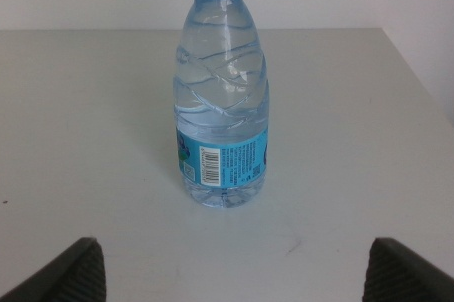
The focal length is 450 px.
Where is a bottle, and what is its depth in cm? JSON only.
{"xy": [220, 80], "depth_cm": 26.7}
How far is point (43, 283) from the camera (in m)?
0.090
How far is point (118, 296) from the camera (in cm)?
26.8
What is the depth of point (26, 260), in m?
0.291
